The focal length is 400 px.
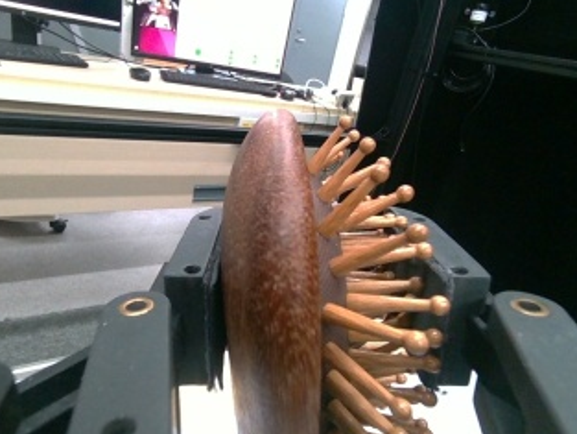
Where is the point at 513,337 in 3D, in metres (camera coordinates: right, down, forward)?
(0.036, 0.020, 0.067)

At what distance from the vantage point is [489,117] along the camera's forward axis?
4.244 feet

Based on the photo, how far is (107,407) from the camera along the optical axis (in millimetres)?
50

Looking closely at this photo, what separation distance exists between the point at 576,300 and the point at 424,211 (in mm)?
531

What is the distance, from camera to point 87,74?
119.0 centimetres

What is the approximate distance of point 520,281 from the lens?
125.3 centimetres

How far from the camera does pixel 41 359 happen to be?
1.11 m

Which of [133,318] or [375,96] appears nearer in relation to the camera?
[133,318]

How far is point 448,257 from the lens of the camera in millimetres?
88

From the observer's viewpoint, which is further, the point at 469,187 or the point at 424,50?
the point at 469,187

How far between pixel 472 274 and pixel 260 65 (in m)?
1.70

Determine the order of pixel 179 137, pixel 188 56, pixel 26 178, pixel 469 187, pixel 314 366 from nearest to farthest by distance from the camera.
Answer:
pixel 314 366, pixel 179 137, pixel 26 178, pixel 469 187, pixel 188 56

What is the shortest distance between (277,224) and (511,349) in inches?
1.71

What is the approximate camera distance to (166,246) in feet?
5.85

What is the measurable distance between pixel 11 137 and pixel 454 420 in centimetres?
121.9

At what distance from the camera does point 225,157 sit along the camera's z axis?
56.34 inches

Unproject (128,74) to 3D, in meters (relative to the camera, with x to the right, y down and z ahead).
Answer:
(-0.537, -0.475, 1.299)

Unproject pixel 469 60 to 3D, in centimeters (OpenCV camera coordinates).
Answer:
(55.8, -48.7, 126.1)

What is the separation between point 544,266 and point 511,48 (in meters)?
0.64

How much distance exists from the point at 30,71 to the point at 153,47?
1.613 ft

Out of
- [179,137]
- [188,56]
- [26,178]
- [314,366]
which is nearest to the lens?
[314,366]

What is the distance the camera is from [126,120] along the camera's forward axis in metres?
0.91

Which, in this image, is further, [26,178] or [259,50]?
[259,50]
